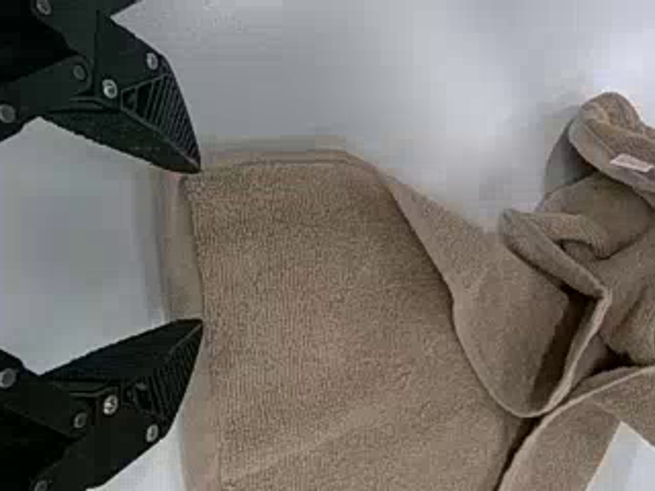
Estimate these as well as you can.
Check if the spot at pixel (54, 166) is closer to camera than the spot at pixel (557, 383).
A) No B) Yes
B) Yes
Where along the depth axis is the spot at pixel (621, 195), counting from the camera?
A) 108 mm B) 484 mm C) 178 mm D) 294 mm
D) 294 mm
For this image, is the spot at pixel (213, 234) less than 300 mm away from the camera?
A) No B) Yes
B) Yes
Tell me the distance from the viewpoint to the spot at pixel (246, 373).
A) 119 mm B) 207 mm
B) 207 mm
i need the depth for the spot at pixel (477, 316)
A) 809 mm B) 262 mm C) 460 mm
B) 262 mm
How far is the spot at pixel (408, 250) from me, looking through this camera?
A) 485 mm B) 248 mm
B) 248 mm
